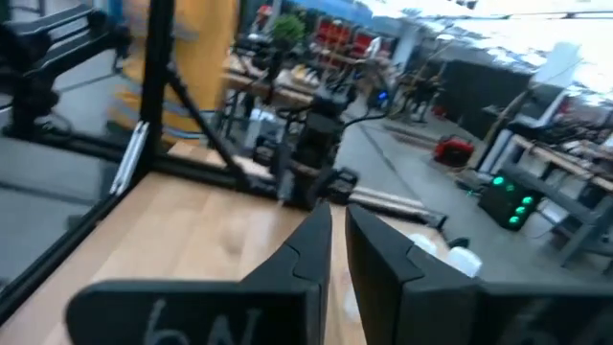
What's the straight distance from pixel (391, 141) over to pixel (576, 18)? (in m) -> 2.26 meters.
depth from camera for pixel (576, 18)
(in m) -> 3.23 meters.
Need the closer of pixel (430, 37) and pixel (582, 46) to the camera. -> Pixel (582, 46).
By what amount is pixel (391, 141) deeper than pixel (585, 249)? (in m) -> 1.72 meters.
